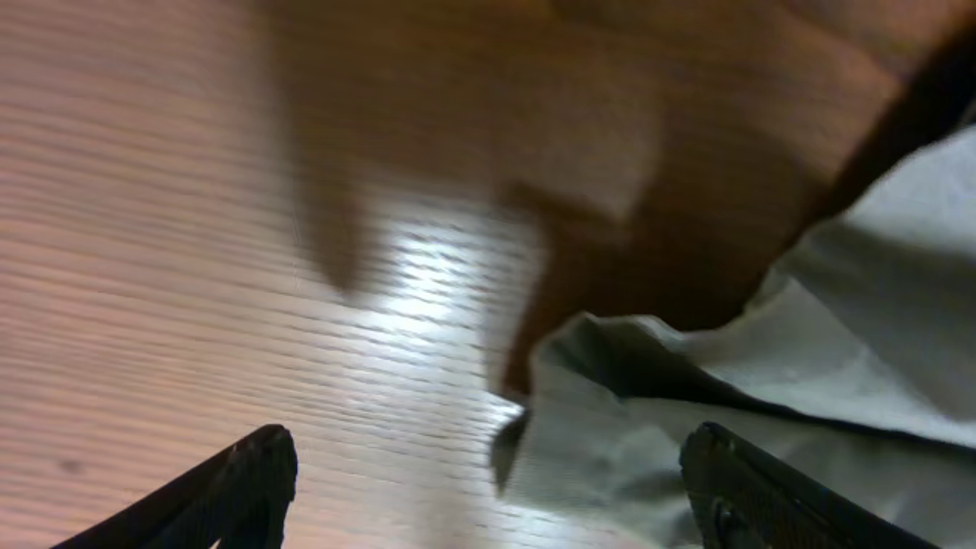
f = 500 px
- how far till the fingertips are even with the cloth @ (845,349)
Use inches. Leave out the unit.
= 1.2
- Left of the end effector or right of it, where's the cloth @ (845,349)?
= right
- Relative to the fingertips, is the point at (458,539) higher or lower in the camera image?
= lower
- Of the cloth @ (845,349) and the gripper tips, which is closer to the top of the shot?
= the cloth @ (845,349)
